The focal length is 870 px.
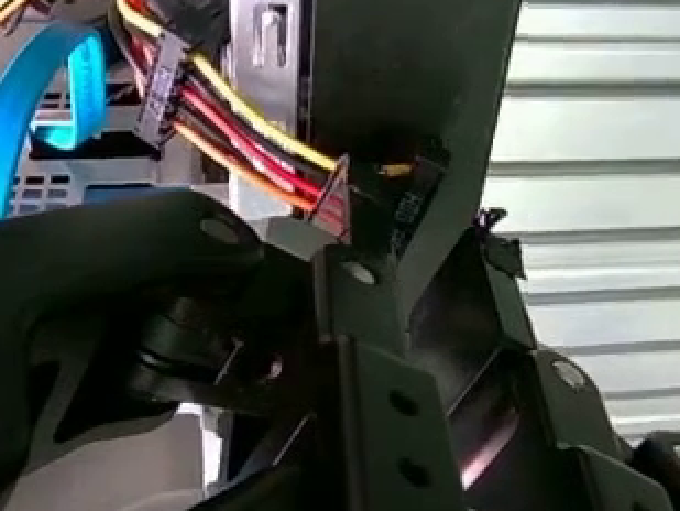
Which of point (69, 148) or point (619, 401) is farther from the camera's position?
point (619, 401)

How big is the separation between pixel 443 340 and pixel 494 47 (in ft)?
0.178

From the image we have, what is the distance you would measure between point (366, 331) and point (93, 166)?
16.3cm

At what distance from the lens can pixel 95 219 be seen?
0.101 metres

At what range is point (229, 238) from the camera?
11.2 cm

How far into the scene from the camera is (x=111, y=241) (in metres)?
0.099

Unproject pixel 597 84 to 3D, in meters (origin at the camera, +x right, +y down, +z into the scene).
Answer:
(0.111, -0.073, 0.378)

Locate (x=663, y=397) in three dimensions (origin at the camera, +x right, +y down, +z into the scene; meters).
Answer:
(0.194, 0.085, 0.516)

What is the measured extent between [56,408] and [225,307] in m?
0.025

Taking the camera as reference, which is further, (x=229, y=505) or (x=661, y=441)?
(x=661, y=441)

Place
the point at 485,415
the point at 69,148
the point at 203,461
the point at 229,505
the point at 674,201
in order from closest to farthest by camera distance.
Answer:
the point at 229,505 → the point at 485,415 → the point at 69,148 → the point at 203,461 → the point at 674,201

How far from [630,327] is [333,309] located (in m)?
0.402

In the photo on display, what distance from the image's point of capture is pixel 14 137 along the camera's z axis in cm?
15.8

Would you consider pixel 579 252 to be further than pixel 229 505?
Yes

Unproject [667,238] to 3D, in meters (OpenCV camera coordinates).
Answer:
(0.166, -0.008, 0.439)

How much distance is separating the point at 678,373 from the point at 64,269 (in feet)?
1.562

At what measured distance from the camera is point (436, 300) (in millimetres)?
153

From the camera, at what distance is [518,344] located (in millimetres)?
129

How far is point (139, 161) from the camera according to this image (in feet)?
0.830

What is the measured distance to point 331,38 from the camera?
0.153 m

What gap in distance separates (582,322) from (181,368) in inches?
15.33

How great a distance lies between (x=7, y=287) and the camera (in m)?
0.085

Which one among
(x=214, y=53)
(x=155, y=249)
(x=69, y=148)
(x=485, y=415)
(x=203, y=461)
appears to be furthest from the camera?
(x=203, y=461)
